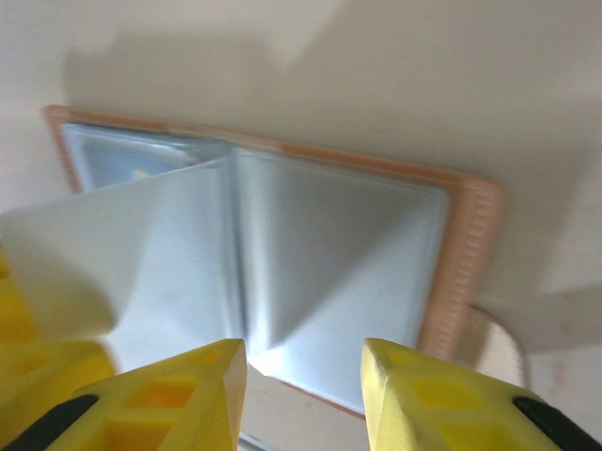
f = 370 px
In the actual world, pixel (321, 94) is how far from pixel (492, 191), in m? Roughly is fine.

The distance is about 0.05 metres.

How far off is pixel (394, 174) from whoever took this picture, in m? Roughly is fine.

Approximately 0.10 metres.

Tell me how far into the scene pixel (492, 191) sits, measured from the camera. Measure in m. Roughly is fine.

0.09 metres.

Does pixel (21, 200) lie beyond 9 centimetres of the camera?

yes

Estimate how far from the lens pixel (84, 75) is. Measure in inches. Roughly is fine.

The depth is 5 inches.

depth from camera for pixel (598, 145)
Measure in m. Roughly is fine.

The camera is 0.08 metres from pixel (598, 145).

